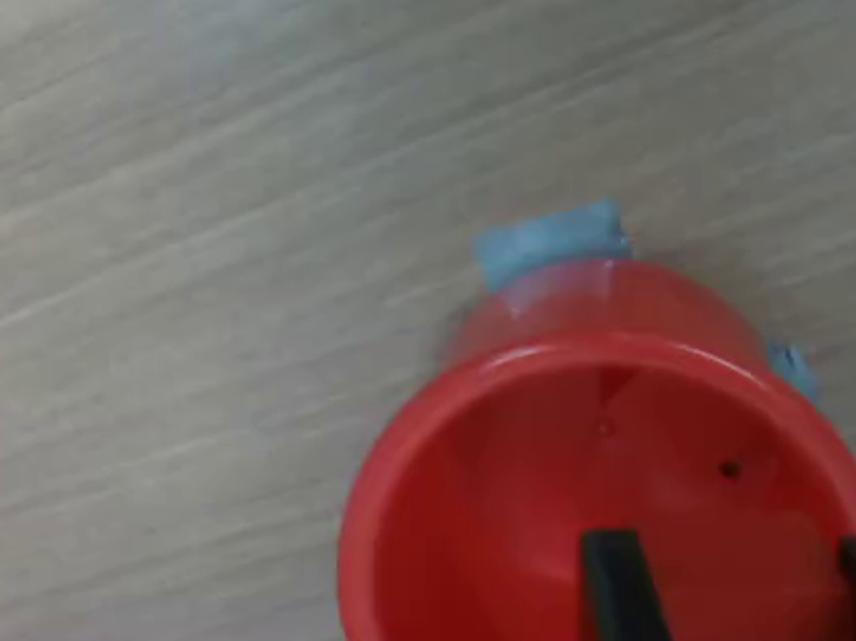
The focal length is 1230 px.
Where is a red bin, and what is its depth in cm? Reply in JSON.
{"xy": [605, 396], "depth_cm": 28.2}
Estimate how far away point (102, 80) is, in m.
0.279
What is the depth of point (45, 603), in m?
0.311
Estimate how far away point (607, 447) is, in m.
0.286
